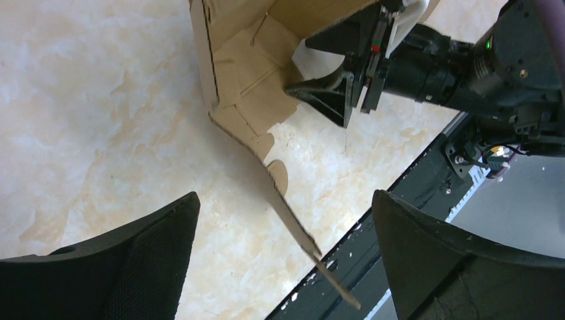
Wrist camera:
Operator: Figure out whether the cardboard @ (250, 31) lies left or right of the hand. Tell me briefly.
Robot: Left, that's it.
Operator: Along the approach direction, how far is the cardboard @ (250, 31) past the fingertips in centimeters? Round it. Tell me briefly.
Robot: About 23 cm.
